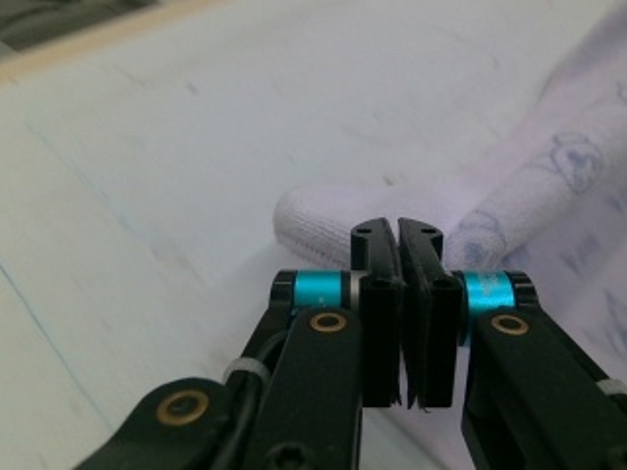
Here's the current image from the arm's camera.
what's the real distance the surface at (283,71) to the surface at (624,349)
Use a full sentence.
The surface at (283,71) and the surface at (624,349) sit about 26.2 cm from each other.
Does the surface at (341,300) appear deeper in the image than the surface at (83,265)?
No
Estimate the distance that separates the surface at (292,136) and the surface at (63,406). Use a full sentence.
A straight line from the surface at (292,136) to the surface at (63,406) would be 17.4 cm long.
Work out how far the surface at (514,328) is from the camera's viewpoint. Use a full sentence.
The scene depth at the surface at (514,328) is 6.9 cm.
